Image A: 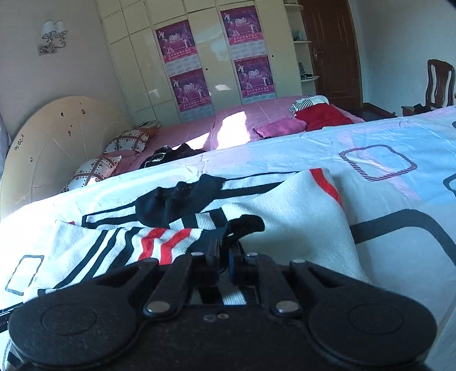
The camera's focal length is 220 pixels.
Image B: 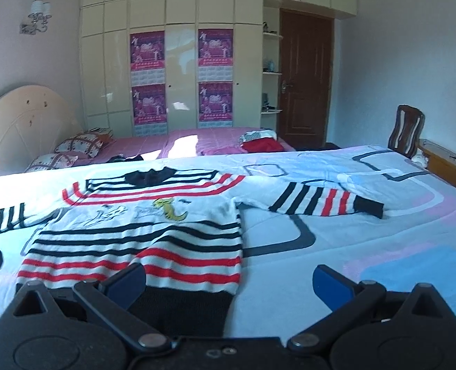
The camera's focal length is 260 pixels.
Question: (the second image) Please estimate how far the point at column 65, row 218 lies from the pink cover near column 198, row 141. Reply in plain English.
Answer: A string stretched from the point at column 65, row 218 to the pink cover near column 198, row 141 would measure 158.0 centimeters.

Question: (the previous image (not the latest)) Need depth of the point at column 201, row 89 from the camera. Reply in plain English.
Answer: The range from the camera to the point at column 201, row 89 is 237.8 centimeters.

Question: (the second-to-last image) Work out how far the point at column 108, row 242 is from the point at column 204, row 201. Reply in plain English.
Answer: The vector from the point at column 108, row 242 to the point at column 204, row 201 has a length of 15.3 centimeters.

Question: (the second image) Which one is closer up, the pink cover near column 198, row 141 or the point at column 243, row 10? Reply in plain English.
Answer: Checking the pink cover near column 198, row 141 against the point at column 243, row 10, the one with less depth is the pink cover near column 198, row 141.

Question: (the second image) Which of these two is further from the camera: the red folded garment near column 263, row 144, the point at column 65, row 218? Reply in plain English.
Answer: Given the red folded garment near column 263, row 144 and the point at column 65, row 218, the farther one from the lens is the red folded garment near column 263, row 144.

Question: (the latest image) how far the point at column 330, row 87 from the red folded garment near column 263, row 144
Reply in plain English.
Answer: Measured point to point, the point at column 330, row 87 and the red folded garment near column 263, row 144 are 251.7 centimeters apart.

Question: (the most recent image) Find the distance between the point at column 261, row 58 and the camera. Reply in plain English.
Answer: In camera coordinates, the point at column 261, row 58 has a depth of 279.6 centimeters.

